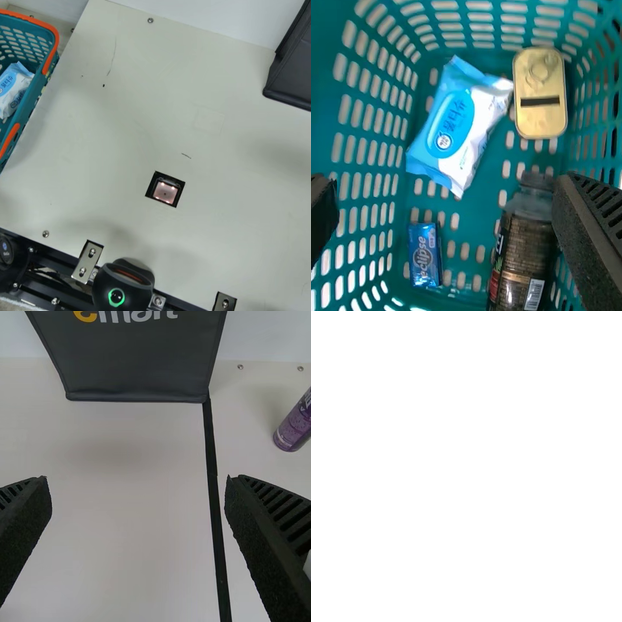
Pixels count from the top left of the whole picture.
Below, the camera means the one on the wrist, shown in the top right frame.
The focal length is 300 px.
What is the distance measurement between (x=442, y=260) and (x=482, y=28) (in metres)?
0.281

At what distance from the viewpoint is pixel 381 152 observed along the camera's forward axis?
0.322 meters

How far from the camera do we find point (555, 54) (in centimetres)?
32.7

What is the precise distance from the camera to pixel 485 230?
37.5 cm

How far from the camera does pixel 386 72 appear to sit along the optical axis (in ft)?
1.021

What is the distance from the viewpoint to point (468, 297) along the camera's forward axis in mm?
371

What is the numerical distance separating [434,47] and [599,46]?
189 mm

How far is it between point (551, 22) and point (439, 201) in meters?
0.242

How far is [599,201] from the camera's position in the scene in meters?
0.096

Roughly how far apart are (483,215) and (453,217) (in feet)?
0.127

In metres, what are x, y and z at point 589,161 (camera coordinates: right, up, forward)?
(0.118, -0.006, 0.286)

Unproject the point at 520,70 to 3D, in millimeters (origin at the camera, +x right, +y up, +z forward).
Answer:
(61, 95, 336)

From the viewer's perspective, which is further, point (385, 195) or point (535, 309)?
point (385, 195)

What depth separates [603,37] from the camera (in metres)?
0.264

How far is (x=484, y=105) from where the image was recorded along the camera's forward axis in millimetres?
328

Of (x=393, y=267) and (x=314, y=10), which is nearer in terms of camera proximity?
(x=314, y=10)

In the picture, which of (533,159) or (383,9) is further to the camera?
(533,159)
